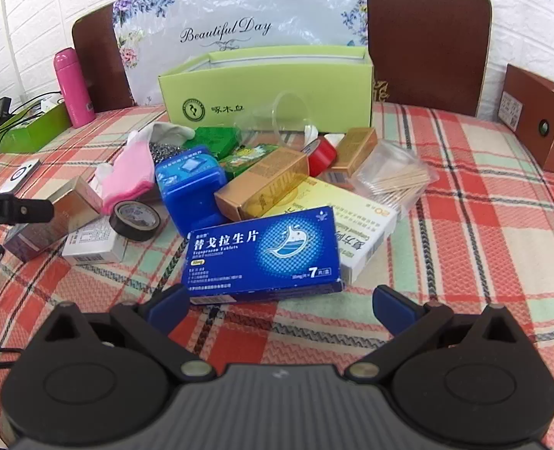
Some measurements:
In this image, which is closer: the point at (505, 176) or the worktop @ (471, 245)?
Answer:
worktop @ (471, 245)
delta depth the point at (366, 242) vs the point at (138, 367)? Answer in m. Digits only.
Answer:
0.136
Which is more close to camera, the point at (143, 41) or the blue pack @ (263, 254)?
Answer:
blue pack @ (263, 254)
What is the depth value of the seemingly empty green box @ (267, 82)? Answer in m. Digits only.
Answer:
0.301
